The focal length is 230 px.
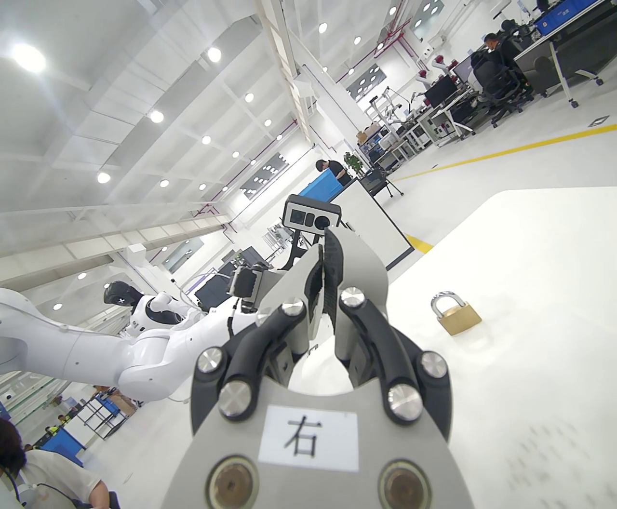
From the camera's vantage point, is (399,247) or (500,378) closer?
(500,378)

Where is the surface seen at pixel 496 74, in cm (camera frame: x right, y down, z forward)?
(262.2, -243.9, 303.3)

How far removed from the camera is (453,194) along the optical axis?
100.45 inches

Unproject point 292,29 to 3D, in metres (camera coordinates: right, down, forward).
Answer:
(-0.370, -3.812, 3.813)

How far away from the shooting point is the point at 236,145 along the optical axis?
568.4 centimetres

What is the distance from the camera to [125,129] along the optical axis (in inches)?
120.08

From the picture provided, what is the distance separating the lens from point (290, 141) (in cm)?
641.9

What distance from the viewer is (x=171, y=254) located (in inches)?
236.27

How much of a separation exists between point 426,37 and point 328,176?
20.145 feet

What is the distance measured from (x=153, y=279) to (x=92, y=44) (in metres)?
4.213

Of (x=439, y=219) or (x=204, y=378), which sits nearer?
(x=204, y=378)

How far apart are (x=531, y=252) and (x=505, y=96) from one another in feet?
14.182

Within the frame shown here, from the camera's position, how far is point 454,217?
84.79 inches

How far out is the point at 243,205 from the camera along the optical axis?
655.0 cm

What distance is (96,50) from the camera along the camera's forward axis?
2.045 m

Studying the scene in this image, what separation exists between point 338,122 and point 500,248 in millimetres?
5253

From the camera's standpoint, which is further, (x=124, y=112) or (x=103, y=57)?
(x=124, y=112)
